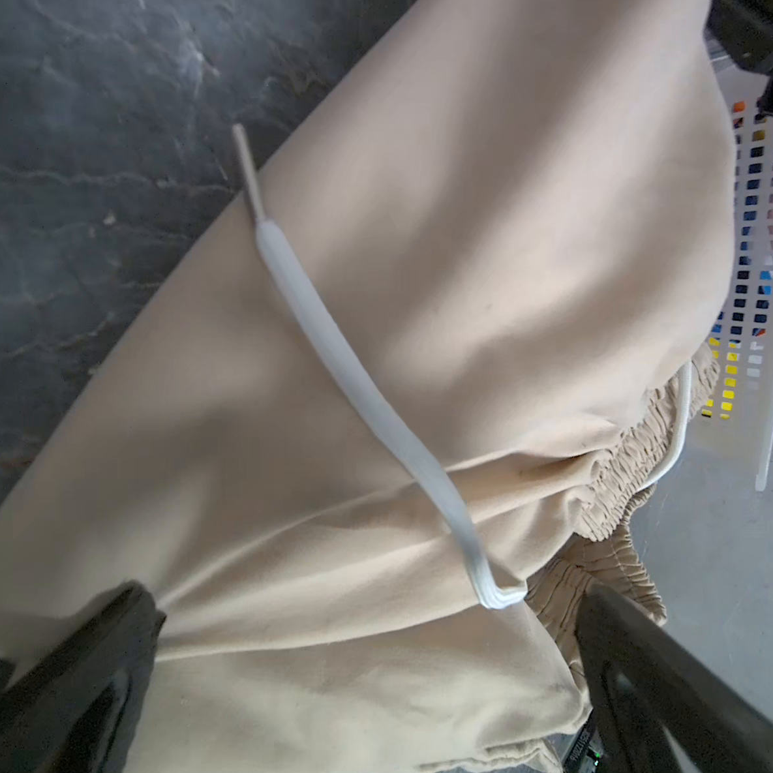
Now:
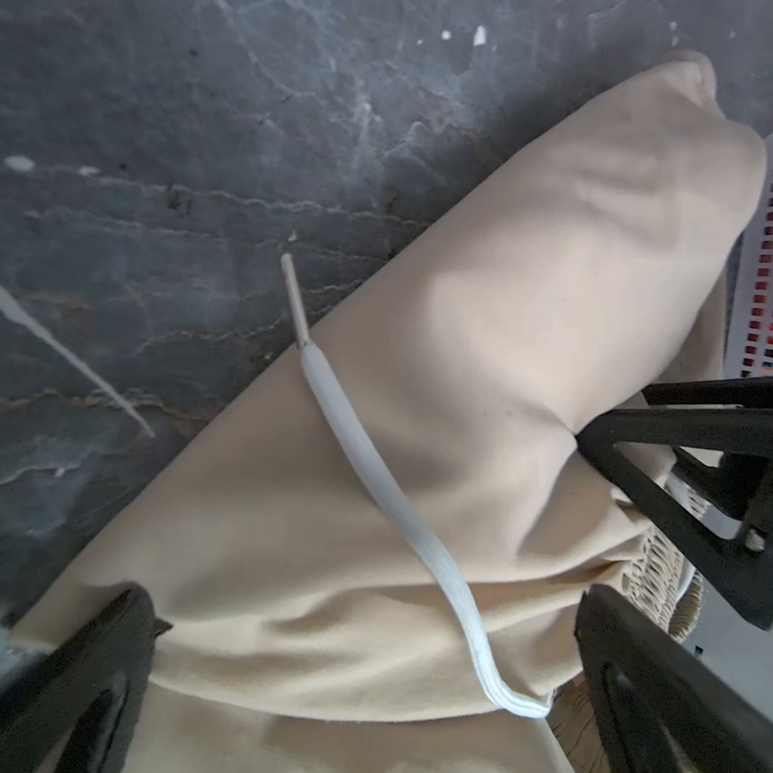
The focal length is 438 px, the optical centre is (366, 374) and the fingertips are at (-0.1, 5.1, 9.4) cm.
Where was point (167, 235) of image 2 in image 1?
out of view
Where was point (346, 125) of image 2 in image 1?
[172, 78]
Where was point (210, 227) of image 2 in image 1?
out of view
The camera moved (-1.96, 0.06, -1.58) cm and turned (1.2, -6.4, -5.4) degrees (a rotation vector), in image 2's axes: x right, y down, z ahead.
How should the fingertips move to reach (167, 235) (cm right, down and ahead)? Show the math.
Match in image 1: out of view, so can't triangulate
Estimated depth ≈ 8.9 cm
Right of the camera ≈ -4.1 cm
Down from the camera ≈ -2.6 cm
From the fingertips = (right, down, depth) - fingertips = (-4.1, -2.6, 8.9) - (-0.1, 5.1, 9.4) = (-4.0, -7.7, -0.5) cm
Between the fingers? no
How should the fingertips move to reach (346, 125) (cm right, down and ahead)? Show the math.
Match in image 1: (172, 78)
Lens distortion: small
Corrected for the turn = (172, 78) rotated by (-1.2, 6.4, 5.4) degrees = (256, 88)
Parallax in x = 256 - 346 = -90 px
Pixels from centre = 256 - 366 = -110 px
Depth = (focal length * move right - pixels from centre * move ahead) / parallax = (438 * (-1.96) - (-110) * (-1.58)) / (-90) = (-858.48 - 173.8) / (-90) = -1032.28 / (-90) = 11.5 cm
Right of the camera ≈ -0.5 cm
Down from the camera ≈ -6.1 cm
From the fingertips = (right, down, depth) - fingertips = (-0.5, -6.1, 11.5) - (-0.1, 5.1, 9.4) = (-0.4, -11.2, 2.1) cm
Between the fingers? no
